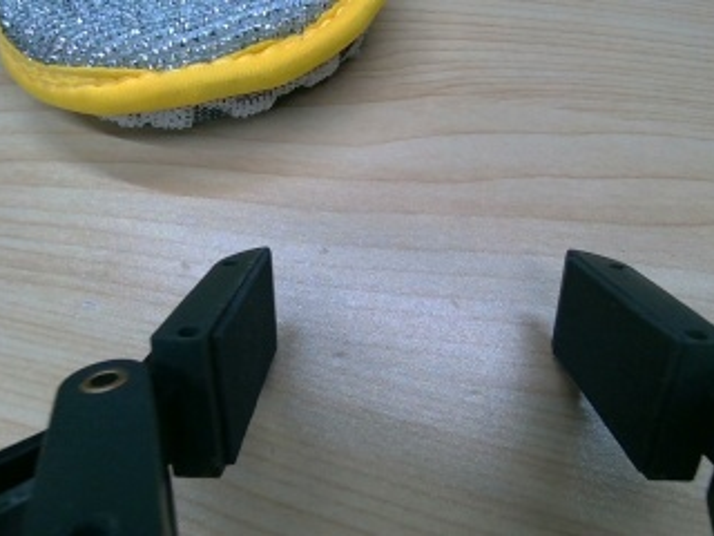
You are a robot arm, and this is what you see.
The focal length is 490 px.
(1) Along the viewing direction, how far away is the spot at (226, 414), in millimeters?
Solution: 68 mm.
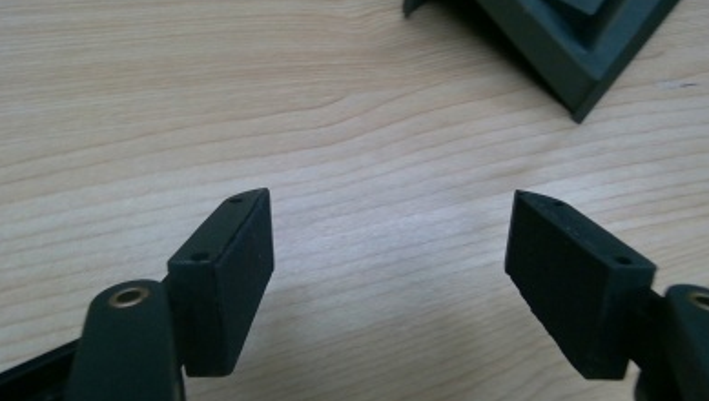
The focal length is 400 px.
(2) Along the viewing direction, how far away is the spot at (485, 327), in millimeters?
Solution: 118 mm.
